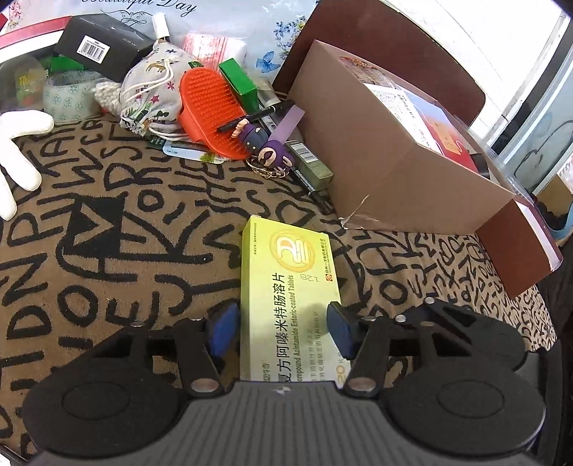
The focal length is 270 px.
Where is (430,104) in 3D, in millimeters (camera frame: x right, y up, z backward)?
(193, 181, -274)

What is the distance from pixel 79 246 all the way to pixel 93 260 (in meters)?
0.016

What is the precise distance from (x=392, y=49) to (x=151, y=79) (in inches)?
14.69

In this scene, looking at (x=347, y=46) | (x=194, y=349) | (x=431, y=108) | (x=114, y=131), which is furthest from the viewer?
(x=347, y=46)

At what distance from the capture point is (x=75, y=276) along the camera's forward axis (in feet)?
0.407

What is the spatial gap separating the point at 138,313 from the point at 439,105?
56.5cm

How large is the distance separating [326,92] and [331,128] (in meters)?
0.050

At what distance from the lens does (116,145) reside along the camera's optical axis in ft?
0.639

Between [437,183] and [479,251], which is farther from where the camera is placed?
[479,251]

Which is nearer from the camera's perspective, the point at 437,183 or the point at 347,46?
the point at 437,183

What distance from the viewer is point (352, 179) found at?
236mm

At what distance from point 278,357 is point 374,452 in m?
0.094

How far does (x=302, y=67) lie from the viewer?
32.0 cm

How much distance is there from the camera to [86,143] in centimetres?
18.3

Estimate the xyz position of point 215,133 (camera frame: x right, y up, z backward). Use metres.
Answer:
(-0.061, 0.100, -0.222)

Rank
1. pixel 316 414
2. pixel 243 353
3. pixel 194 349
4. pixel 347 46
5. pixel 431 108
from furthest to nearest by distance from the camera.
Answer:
pixel 347 46
pixel 431 108
pixel 243 353
pixel 194 349
pixel 316 414

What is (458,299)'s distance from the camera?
256mm

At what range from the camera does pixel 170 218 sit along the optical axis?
6.97 inches

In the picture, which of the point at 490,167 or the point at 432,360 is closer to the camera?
the point at 432,360

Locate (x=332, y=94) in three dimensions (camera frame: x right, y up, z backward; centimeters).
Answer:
(5.5, 16.3, -25.7)

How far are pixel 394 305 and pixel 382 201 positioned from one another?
0.304 feet

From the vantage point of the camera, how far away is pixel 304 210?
239 millimetres

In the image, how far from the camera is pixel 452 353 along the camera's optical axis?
74mm
